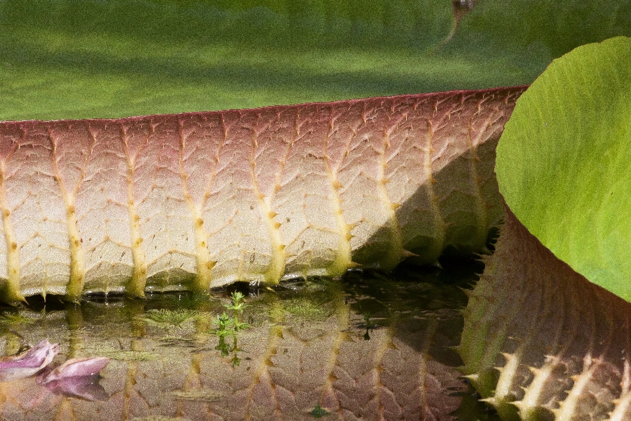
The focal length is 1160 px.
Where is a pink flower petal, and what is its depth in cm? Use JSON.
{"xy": [75, 369], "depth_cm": 81.1}
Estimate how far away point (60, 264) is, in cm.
95.0
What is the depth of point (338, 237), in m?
1.005
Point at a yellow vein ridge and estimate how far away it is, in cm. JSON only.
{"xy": [71, 227], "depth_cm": 94.3}
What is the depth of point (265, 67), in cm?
106.6
